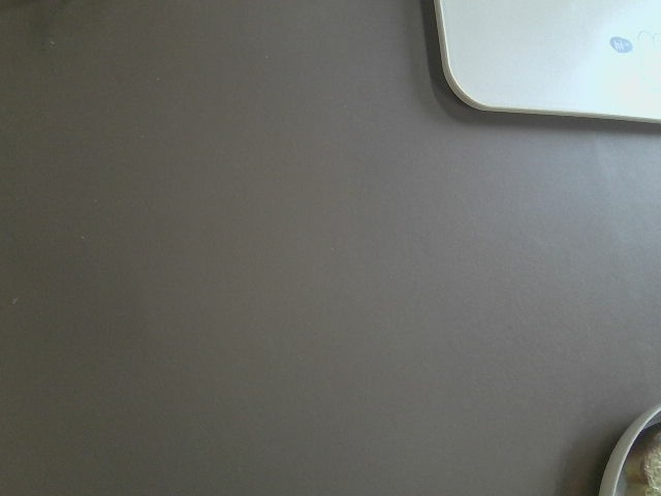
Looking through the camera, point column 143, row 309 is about 0.275 m away.
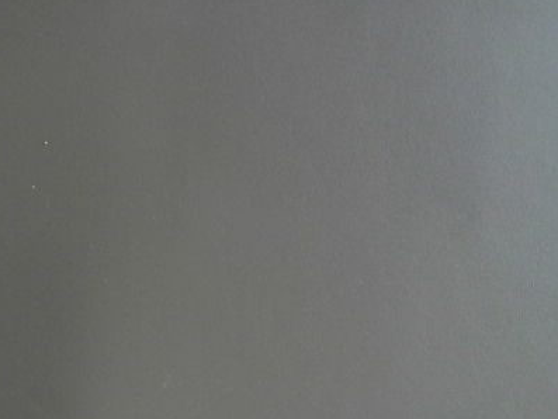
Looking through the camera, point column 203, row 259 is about 0.274 m away.
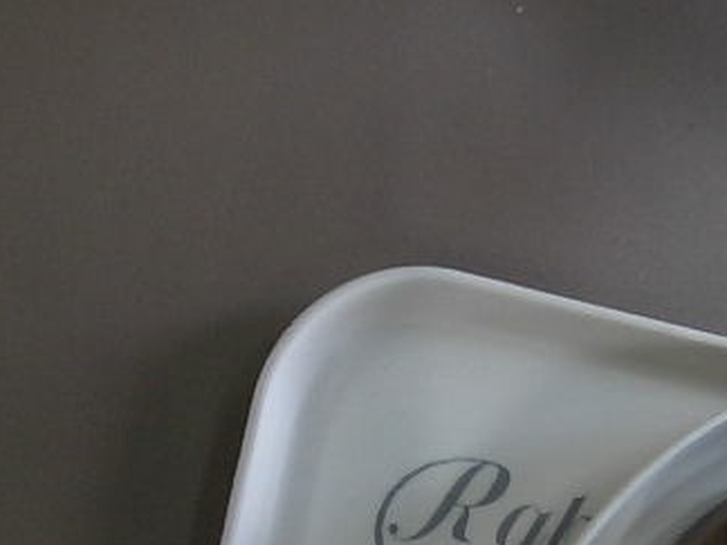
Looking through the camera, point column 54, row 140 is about 0.220 m away.
